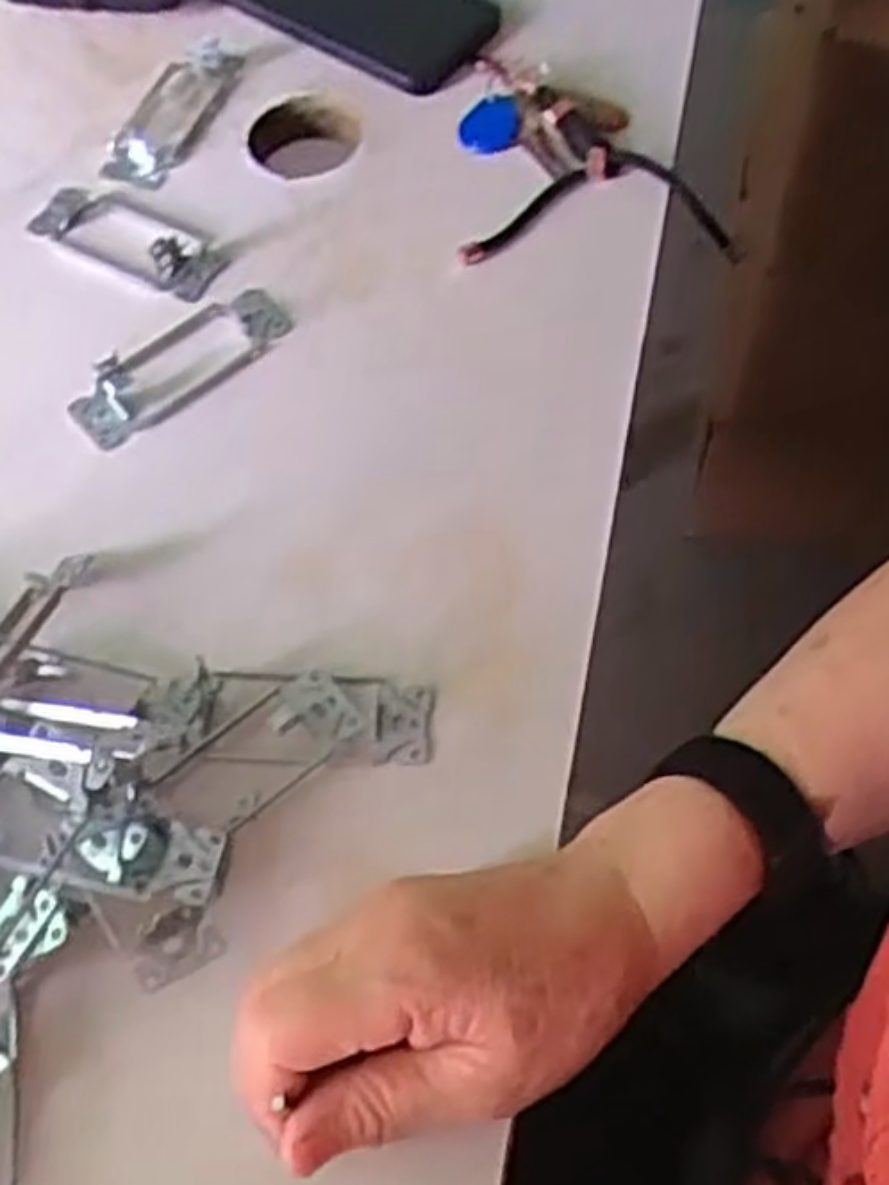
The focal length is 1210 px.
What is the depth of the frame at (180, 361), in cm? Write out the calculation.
Edge pixels: (74, 424), (284, 306)
Physical size ≈ 11.0 cm
Apparent size = √((284 − 74)² + (424 − 306)²) = 241 px
Distance from the camera = focal length × physical size / apparent size = 1210 × 11.0 / 241 = 55.2 cm
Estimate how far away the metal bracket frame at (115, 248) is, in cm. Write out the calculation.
Edge pixels: (48, 200), (215, 280)
Physical size ≈ 9.1 cm
Apparent size = √((215 − 48)² + (280 − 200)²) = 185 px
Distance from the camera = focal length × physical size / apparent size = 1210 × 9.1 / 185 = 59.5 cm
